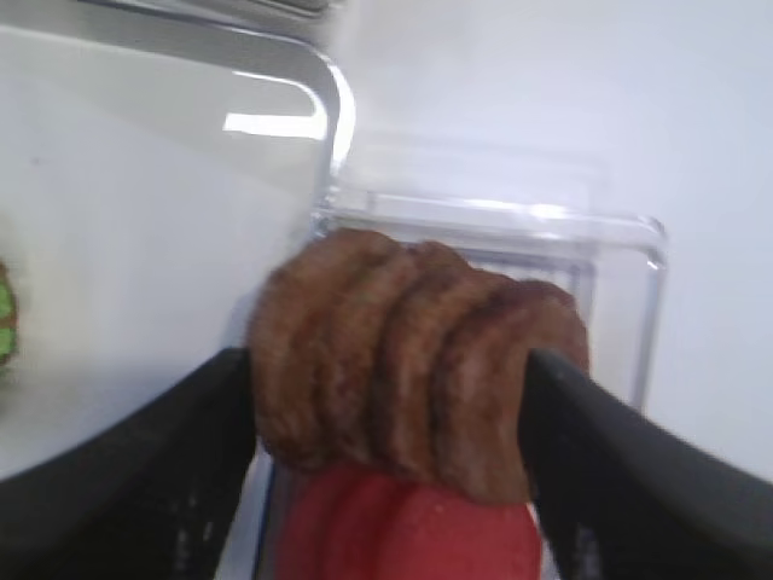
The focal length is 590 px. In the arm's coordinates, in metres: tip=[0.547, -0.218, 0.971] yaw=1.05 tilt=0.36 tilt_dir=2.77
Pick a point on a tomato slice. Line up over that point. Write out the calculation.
Tomato slice: at (443, 537)
Where the gripper would land: (398, 338)
Offset right in the picture ≈ 0.018 m
Offset up in the picture ≈ -0.084 m
Picture right, in the arm's axes = (cos(yaw), sin(yaw)) = (cos(1.05), sin(1.05)) = (0.498, 0.867)
Picture up, in the arm's axes = (-sin(yaw), cos(yaw)) = (-0.867, 0.498)
Move = offset right × picture right + offset up × picture up = 0.018 × (0.498, 0.867) + (-0.084) × (-0.867, 0.498) = (0.082, -0.026) m
New position = tip + move = (0.547, -0.218) + (0.082, -0.026) = (0.629, -0.244) m
Length of the move = √(0.082² + (-0.026)²) = 0.086 m
Lined up to begin with (within 0.02 m)? 0.086 ≥ 0.02, so no
